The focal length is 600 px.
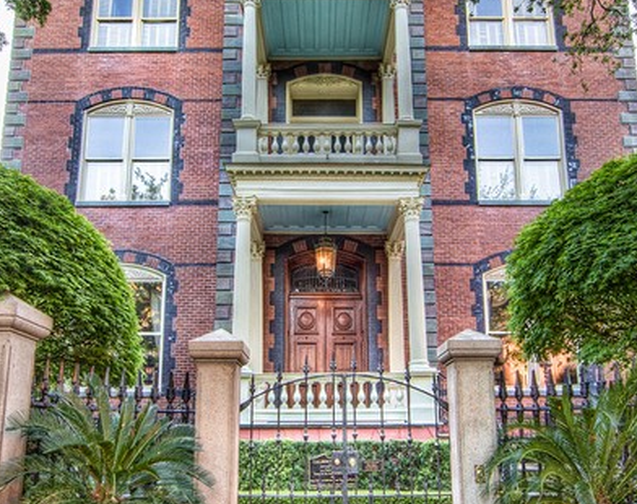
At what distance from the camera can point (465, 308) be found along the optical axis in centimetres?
1222

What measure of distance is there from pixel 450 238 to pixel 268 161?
13.6ft

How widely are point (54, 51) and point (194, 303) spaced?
6.63 m

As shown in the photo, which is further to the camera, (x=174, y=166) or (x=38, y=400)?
(x=174, y=166)

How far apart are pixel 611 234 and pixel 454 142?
852cm

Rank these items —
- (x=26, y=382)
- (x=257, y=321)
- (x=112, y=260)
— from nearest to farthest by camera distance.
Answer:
1. (x=26, y=382)
2. (x=112, y=260)
3. (x=257, y=321)

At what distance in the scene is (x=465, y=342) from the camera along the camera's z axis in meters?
4.93

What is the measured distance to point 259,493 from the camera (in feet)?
22.8

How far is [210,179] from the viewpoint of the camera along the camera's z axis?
12835 millimetres

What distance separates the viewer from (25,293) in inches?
169

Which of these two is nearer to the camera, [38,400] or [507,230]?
[38,400]

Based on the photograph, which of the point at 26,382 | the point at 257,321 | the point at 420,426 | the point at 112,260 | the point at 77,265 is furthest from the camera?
the point at 257,321

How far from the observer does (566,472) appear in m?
4.13

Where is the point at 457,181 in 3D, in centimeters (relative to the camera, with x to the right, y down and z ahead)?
(298, -152, 1292)

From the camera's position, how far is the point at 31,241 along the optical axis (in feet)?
14.0

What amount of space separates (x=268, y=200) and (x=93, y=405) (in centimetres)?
741

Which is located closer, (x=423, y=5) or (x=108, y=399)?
(x=108, y=399)

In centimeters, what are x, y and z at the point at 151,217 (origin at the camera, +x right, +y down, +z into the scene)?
(-352, -74, 1270)

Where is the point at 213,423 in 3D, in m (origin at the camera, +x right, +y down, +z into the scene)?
(-0.84, 1.37, 4.80)

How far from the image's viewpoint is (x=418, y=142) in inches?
475

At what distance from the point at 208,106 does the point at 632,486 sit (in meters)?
11.4

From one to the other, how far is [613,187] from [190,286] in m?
8.87

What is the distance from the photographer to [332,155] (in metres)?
11.6
